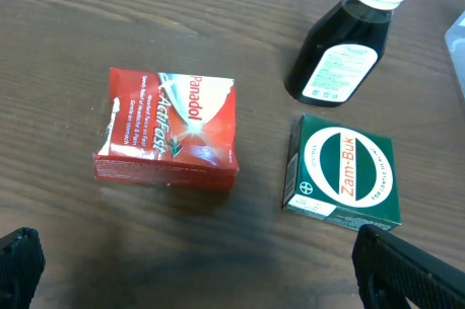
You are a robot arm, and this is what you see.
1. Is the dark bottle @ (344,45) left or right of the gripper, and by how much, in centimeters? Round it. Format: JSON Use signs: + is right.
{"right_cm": 10}
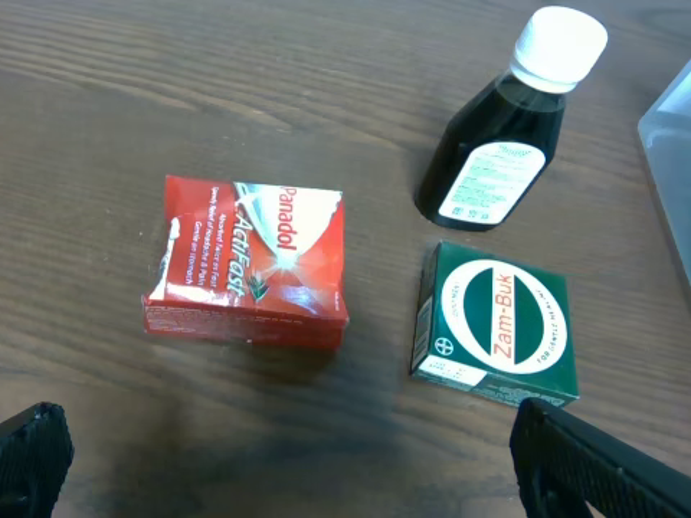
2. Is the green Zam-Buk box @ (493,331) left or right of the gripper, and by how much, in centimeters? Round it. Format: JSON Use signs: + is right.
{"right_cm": 9}
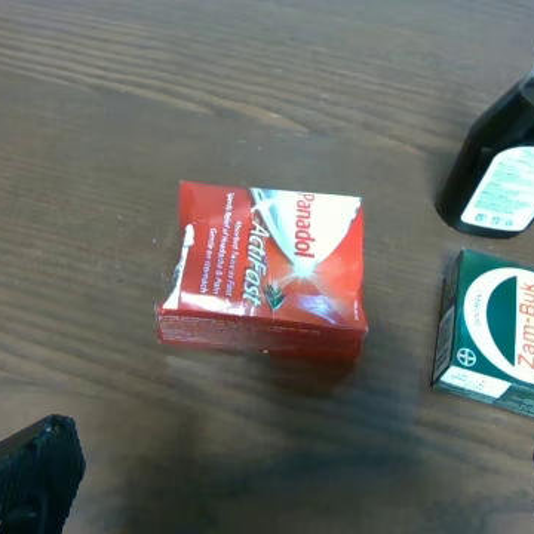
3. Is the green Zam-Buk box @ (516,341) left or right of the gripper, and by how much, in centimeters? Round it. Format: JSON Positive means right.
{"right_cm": 9}
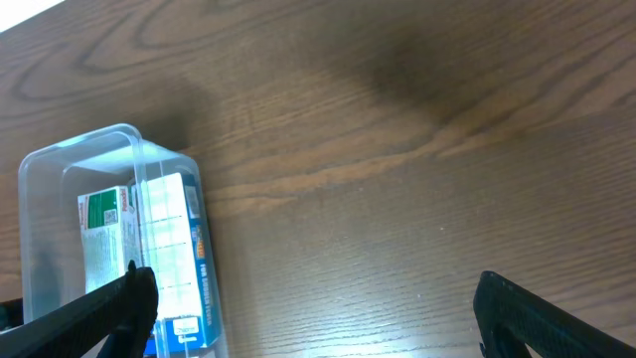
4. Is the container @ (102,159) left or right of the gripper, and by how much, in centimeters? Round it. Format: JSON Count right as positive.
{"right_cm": -19}
